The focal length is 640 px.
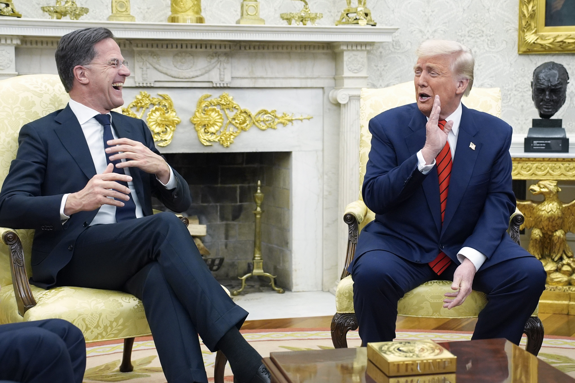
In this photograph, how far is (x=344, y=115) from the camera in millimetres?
3584

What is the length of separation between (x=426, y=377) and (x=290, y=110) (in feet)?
8.11

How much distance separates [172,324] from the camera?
1788 millimetres

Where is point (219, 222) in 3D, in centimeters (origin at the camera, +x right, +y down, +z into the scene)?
(-42, 19, 402)

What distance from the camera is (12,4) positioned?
3127 mm

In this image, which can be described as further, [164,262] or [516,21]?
[516,21]

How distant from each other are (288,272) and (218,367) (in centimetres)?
183

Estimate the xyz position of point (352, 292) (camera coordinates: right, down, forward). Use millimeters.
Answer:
(211, 328, 2082)

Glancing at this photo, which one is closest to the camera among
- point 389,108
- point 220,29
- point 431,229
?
point 431,229

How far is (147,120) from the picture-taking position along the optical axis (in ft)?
11.2

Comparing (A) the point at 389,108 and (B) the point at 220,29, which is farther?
(B) the point at 220,29

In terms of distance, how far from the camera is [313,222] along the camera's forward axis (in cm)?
374

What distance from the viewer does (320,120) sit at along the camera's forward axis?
367 centimetres

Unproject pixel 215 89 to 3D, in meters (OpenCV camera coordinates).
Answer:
(-0.39, -0.55, 3.50)

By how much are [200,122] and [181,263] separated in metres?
1.76

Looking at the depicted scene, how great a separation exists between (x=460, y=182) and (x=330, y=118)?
164cm

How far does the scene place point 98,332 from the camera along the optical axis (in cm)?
184

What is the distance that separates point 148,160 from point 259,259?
189 centimetres

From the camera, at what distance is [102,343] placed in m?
2.81

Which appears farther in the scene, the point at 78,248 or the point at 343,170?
the point at 343,170

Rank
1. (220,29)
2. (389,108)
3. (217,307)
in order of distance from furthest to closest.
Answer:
(220,29)
(389,108)
(217,307)

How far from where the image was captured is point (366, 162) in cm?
258

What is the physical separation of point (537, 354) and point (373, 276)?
0.73 metres
